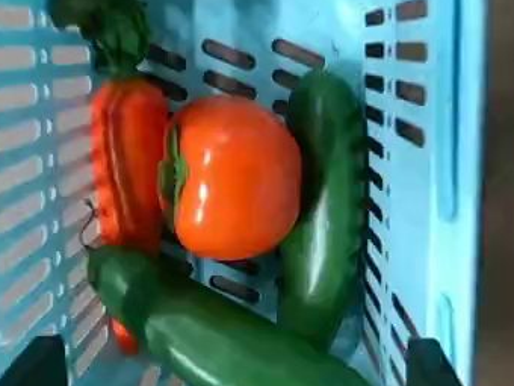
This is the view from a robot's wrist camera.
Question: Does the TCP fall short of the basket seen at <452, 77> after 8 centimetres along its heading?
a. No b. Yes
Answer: a

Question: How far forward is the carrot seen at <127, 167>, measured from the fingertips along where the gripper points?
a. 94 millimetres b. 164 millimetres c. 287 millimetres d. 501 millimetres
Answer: b

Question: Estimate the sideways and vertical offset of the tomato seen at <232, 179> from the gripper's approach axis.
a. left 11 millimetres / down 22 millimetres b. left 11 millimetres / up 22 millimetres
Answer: b

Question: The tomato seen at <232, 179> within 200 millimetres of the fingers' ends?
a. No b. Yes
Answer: b

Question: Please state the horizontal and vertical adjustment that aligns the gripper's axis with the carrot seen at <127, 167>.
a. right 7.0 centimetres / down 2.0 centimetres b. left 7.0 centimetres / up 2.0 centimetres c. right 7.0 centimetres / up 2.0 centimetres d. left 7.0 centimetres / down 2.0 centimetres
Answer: b

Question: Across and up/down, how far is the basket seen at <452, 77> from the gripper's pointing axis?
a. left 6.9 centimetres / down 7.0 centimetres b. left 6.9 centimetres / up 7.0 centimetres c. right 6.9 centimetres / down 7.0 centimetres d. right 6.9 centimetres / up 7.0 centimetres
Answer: d

